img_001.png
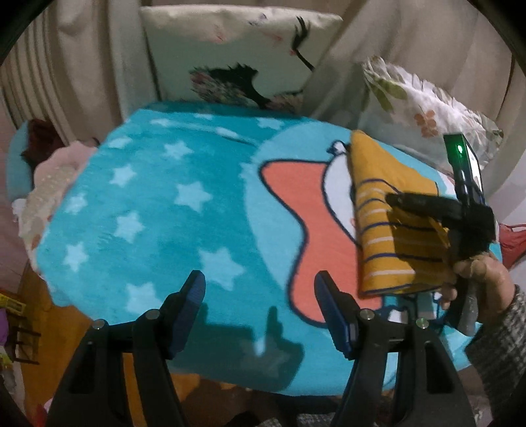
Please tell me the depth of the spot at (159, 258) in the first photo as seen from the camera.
Relative to the camera, the spot at (159, 258) in the first photo sits at a depth of 0.231 m.
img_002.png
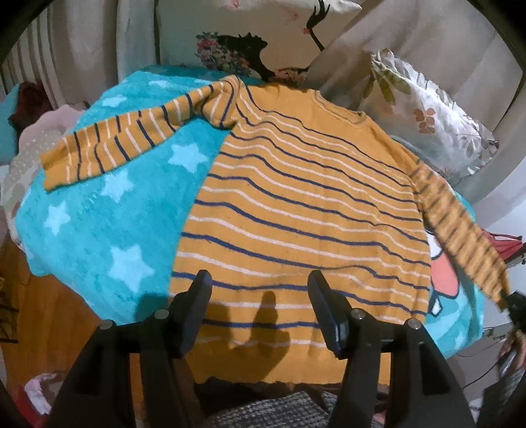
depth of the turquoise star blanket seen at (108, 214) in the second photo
The range from the camera to the turquoise star blanket seen at (108, 214) in the second photo is 0.199 m.
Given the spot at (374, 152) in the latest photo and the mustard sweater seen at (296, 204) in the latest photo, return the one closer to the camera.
Between the spot at (374, 152) in the latest photo and the mustard sweater seen at (296, 204) in the latest photo, the one that comes first in depth is the mustard sweater seen at (296, 204) in the latest photo.
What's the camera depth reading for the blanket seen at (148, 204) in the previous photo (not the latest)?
Judging by eye, the blanket seen at (148, 204) in the previous photo (not the latest) is 0.271 m from the camera.
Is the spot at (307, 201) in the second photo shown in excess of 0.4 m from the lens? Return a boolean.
false
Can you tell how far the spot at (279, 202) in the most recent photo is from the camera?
From the lens, the spot at (279, 202) in the most recent photo is about 0.245 m away.
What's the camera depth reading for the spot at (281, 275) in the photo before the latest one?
Along the camera's viewing axis, the spot at (281, 275) in the photo before the latest one is 0.234 m out.
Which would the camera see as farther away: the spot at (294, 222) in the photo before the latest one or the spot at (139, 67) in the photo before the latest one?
Of the spot at (294, 222) in the photo before the latest one and the spot at (139, 67) in the photo before the latest one, the more distant from the viewpoint is the spot at (139, 67) in the photo before the latest one.
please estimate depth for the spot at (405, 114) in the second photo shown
The spot at (405, 114) in the second photo shown is at a depth of 0.338 m.
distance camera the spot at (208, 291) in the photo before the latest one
The distance between the lens and the spot at (208, 291) in the photo before the latest one is 0.217 m.
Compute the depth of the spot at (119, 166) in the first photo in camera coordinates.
The camera is separated from the spot at (119, 166) in the first photo by 0.307 m.
